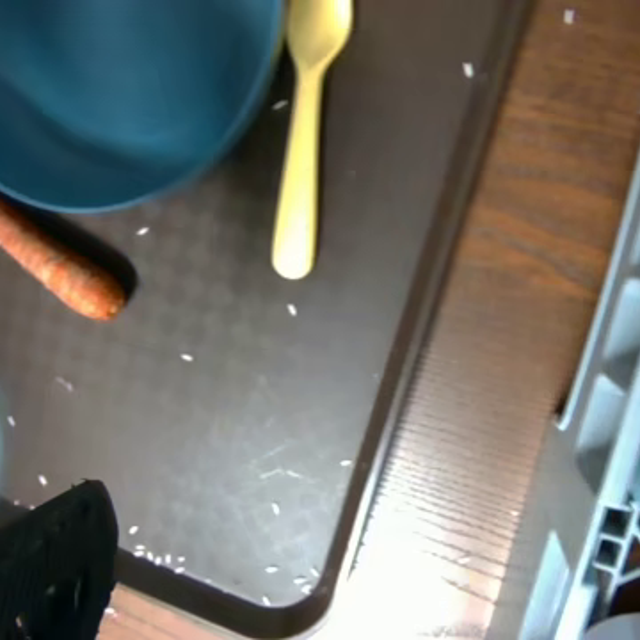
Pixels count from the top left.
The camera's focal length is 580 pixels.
Looking down the gripper's axis, the fingertips are behind the light blue bowl seen at (93,96) by 270 millimeters.
The distance from the fingertips to the spoon is 225 millimeters.
The gripper's remaining advance to be level with the carrot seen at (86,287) is 215 millimeters.
Taken left-right from the claw, the carrot is located 158 millimeters to the left.
From the hand's current position, the brown tray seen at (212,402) is to the left.
The gripper is lined up with the light blue bowl seen at (93,96) once it moves 161 millimeters to the left and 50 millimeters up.
